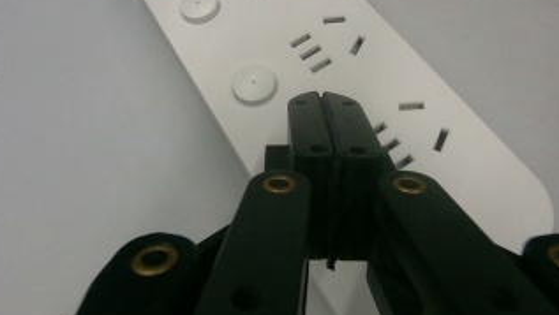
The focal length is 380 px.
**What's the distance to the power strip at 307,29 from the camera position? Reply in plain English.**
As far as I can tell, the power strip at 307,29 is 13.1 centimetres from the camera.

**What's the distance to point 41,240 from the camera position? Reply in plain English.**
As far as I can tell, point 41,240 is 15.1 centimetres from the camera.

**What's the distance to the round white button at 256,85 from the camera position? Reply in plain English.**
As far as I can tell, the round white button at 256,85 is 12.6 centimetres from the camera.

